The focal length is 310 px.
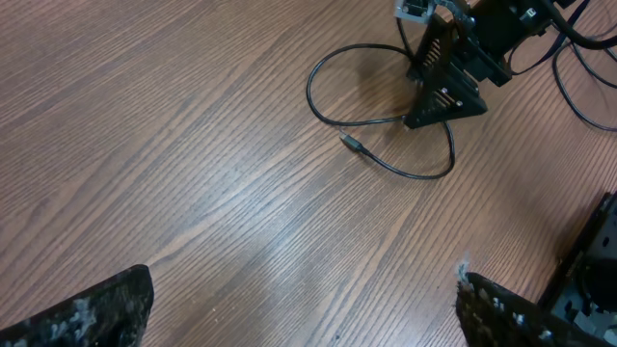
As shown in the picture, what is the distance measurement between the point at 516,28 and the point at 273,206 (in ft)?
0.975

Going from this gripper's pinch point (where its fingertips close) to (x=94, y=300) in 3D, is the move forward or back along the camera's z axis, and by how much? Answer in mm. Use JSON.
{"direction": "back", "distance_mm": 25}

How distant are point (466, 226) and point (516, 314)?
1.224 feet

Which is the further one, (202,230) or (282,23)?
(282,23)

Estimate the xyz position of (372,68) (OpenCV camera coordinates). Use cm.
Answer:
(8.8, -14.7, 43.8)

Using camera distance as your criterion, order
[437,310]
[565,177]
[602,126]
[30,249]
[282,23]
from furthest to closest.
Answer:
[602,126]
[565,177]
[282,23]
[437,310]
[30,249]

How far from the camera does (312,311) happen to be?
0.345 meters

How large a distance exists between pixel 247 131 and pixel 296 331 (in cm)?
23.4

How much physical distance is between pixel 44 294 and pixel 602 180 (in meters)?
0.728

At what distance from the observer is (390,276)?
372 mm

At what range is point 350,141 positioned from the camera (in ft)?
1.308

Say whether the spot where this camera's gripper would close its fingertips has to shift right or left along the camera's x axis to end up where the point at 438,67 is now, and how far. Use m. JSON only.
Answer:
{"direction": "right", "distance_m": 0.123}

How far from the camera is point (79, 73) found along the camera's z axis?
0.359 m

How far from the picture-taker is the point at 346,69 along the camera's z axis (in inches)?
16.92

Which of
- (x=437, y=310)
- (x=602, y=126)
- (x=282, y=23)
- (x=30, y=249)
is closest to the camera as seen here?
(x=30, y=249)

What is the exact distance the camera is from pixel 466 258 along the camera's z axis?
39.6cm

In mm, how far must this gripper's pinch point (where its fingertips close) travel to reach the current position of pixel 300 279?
269

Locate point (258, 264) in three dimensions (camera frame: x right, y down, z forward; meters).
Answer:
(-0.056, 0.100, 0.346)

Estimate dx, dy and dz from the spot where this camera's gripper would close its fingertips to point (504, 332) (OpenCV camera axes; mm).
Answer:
(48, 5, -20)

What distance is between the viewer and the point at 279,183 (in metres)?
0.373

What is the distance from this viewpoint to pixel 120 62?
0.371m

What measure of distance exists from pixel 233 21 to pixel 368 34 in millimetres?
190

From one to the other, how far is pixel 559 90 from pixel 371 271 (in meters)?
0.433

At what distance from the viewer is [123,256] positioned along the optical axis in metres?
0.322

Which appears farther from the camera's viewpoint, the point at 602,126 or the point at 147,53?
the point at 602,126

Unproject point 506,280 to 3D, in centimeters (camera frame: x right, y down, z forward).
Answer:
(25.4, 13.8, 40.0)

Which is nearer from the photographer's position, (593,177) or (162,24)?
(162,24)
